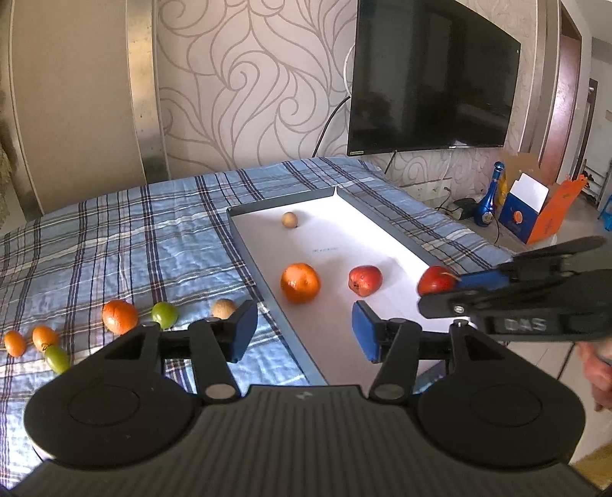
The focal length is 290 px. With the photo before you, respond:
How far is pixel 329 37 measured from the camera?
598mm

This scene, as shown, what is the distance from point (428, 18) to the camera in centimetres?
57.2

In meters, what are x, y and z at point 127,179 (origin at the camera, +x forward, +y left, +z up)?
(0.529, 0.388, 0.134)

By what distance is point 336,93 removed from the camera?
70.0 centimetres

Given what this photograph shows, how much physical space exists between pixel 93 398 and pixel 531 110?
1.989m

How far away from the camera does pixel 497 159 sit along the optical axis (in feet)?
4.113

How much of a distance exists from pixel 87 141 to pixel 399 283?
2.065 feet

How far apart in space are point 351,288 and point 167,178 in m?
0.481

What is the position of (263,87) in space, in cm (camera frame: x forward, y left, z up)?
(61.2, 10.0, 36.5)

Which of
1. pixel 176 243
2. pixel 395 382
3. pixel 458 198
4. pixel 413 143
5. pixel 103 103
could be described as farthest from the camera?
pixel 458 198

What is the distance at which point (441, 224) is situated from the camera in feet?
1.437

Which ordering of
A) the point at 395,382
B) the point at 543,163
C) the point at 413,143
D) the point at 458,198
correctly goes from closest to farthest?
1. the point at 395,382
2. the point at 413,143
3. the point at 458,198
4. the point at 543,163

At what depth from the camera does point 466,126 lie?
0.882m

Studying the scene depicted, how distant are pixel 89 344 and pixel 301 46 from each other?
72.5 centimetres

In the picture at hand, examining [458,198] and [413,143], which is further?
[458,198]

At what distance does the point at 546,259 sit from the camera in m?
0.149

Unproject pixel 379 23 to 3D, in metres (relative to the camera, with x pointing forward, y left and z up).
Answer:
(0.538, -0.182, 0.533)

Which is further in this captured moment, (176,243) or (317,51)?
(317,51)

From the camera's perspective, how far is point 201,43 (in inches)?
19.15

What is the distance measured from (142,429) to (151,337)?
40 mm

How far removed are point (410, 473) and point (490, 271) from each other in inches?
7.45

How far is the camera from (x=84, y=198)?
49.6 cm

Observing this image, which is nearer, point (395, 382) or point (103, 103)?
point (395, 382)
